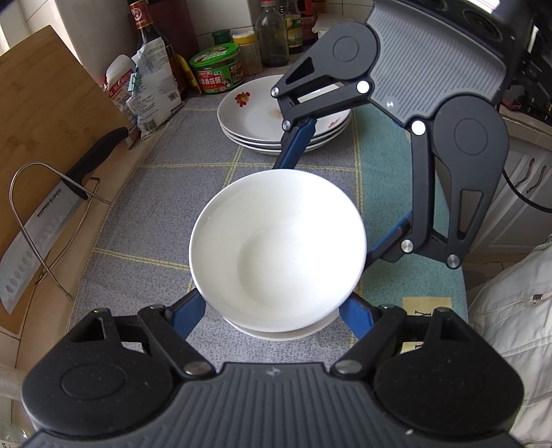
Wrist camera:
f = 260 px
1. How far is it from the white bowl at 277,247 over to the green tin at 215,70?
Around 40.5 centimetres.
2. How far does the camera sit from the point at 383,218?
Around 25.4 centimetres.
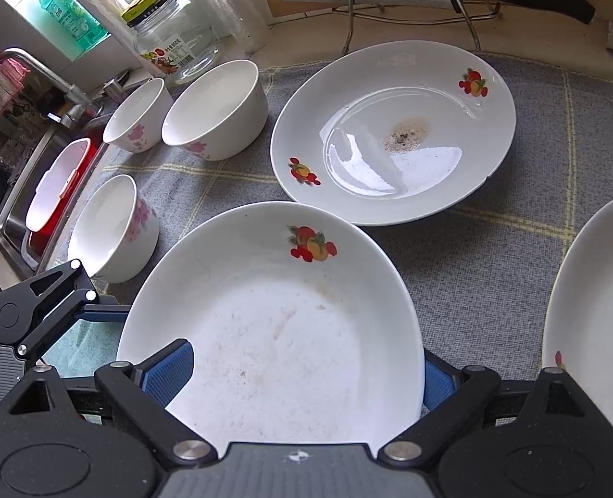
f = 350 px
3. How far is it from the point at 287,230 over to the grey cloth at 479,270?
Around 11.6 centimetres.
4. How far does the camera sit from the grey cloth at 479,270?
Around 19.4 centimetres.
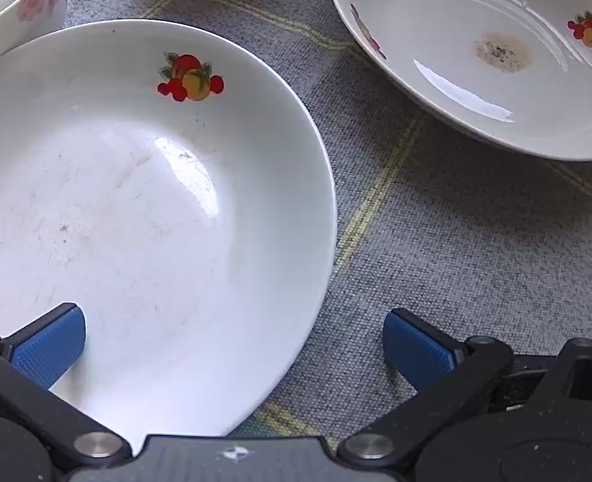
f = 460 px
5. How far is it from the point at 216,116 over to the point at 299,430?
Around 12.1 centimetres.
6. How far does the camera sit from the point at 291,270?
Around 14.1 centimetres.
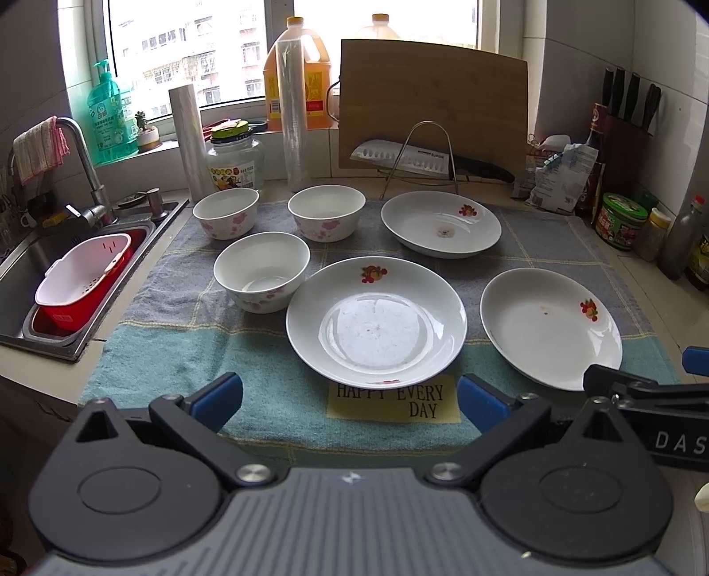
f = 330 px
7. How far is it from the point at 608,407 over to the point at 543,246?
Around 48.1 centimetres.
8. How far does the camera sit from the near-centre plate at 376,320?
Around 36.0 centimetres.
